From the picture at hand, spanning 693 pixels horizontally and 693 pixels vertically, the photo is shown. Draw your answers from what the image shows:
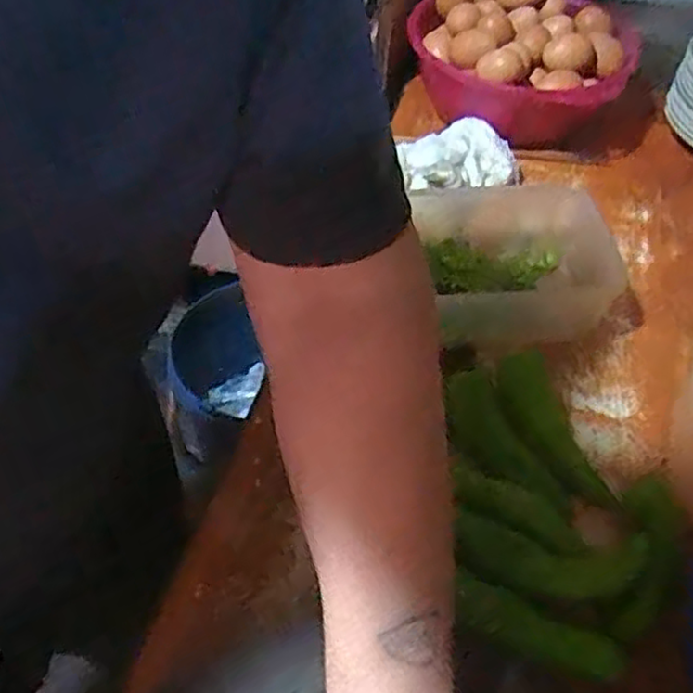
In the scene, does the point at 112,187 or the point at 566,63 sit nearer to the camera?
the point at 112,187

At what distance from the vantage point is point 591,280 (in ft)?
2.08

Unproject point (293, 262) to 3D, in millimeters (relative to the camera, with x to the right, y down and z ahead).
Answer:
(-24, -38, 317)

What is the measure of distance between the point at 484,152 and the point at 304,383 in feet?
1.73

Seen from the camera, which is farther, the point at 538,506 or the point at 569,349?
the point at 569,349

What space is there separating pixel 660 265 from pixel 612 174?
15.3 centimetres

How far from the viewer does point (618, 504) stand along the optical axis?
52.4 cm

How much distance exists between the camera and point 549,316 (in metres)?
0.64

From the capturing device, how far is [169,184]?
0.28 meters

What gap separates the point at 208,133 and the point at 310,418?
0.14m

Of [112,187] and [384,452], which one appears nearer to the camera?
[112,187]

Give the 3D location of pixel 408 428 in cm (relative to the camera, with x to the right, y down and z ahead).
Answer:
(2.9, 3.8, 32.4)

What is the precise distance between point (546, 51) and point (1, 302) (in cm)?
71.4

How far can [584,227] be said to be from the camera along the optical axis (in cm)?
67.6

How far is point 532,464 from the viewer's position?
0.54 meters

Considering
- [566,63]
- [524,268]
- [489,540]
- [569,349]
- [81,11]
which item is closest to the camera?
[81,11]

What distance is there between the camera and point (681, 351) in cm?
64.2

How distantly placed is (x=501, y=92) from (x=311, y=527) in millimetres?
600

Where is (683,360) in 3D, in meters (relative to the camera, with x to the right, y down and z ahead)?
(0.304, 0.013, 0.640)

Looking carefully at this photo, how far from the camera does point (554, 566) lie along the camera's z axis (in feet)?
1.54

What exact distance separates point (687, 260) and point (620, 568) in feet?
1.22

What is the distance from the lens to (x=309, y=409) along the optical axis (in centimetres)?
32.8

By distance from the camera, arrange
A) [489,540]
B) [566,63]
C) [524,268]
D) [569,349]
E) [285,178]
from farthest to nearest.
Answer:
1. [566,63]
2. [524,268]
3. [569,349]
4. [489,540]
5. [285,178]
